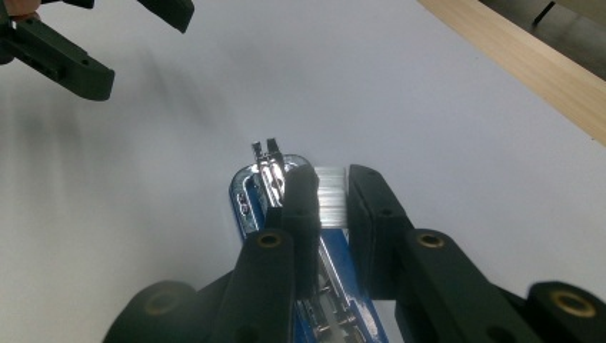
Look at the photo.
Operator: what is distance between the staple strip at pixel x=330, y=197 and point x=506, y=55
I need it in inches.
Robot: I'd say 13.0 inches.
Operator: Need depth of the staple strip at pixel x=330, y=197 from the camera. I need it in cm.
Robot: The staple strip at pixel x=330, y=197 sits about 9.2 centimetres away.
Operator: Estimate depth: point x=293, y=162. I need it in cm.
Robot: I'd say 20.6 centimetres.
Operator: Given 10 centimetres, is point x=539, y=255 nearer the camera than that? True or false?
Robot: False
